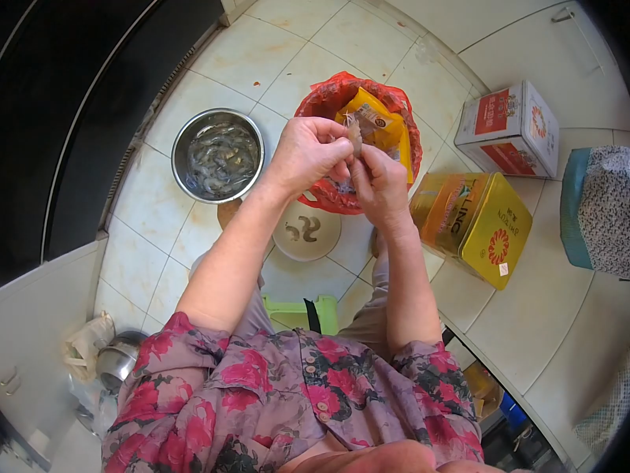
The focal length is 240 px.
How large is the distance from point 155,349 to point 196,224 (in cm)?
61.1

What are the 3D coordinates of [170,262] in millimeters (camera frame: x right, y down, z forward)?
(-516, 90, 754)

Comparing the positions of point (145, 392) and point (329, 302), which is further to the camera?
point (329, 302)

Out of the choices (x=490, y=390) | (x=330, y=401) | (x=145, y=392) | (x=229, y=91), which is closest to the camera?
(x=145, y=392)

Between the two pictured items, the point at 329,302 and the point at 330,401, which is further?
the point at 329,302

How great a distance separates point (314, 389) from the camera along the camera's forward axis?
246 millimetres

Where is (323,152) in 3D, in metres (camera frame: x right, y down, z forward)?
(0.010, -0.086, 0.241)

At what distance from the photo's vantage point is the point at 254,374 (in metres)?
0.227

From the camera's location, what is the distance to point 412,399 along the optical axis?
20.9cm

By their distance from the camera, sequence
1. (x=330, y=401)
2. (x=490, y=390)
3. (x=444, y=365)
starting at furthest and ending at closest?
(x=490, y=390) → (x=444, y=365) → (x=330, y=401)

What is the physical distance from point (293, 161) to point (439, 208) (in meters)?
0.539

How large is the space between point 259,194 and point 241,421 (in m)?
0.234

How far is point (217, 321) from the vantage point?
27.0 cm

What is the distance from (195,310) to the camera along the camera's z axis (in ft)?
0.841

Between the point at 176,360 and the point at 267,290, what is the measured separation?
621 millimetres

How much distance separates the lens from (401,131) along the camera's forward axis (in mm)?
441

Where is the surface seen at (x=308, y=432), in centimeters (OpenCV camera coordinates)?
(-0.2, 19.8, 18.7)

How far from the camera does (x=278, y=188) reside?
0.803 feet

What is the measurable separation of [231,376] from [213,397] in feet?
0.109

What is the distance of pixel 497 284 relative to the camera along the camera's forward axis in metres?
0.515

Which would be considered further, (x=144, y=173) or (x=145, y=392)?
(x=144, y=173)

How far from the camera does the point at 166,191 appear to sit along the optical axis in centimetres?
70.0

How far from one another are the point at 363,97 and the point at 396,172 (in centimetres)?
26.0
